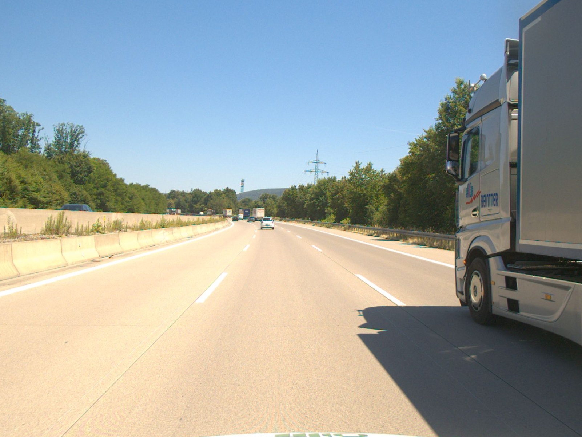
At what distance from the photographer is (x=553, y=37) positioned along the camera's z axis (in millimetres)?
7009

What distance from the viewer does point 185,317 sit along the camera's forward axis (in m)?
9.21

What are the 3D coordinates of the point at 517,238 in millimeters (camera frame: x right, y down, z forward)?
(2989, 248, 7773)

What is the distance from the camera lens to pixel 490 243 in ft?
28.9

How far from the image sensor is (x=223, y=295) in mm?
11779

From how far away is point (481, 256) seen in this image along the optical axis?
890cm

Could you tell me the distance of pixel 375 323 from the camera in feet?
29.0

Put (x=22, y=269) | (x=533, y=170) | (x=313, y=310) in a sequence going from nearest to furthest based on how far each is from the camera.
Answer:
(x=533, y=170)
(x=313, y=310)
(x=22, y=269)

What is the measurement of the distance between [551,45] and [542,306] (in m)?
2.98

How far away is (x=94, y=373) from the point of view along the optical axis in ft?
19.1

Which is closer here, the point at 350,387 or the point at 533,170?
the point at 350,387

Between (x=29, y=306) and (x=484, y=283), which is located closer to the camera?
(x=484, y=283)

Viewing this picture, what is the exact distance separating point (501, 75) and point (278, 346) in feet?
15.6

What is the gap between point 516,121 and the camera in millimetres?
7738

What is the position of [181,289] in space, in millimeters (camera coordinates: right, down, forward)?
(-2396, 1480, 12864)

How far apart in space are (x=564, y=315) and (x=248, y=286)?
8071 millimetres

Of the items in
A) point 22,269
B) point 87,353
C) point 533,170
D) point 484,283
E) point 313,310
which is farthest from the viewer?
point 22,269

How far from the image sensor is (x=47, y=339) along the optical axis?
7.54 m

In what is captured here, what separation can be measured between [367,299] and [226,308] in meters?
2.86

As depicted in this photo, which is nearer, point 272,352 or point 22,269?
point 272,352

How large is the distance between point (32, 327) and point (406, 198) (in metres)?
54.7

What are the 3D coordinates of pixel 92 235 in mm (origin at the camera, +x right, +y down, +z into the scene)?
(-8671, 707, 25618)

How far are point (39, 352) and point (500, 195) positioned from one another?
6.32 m
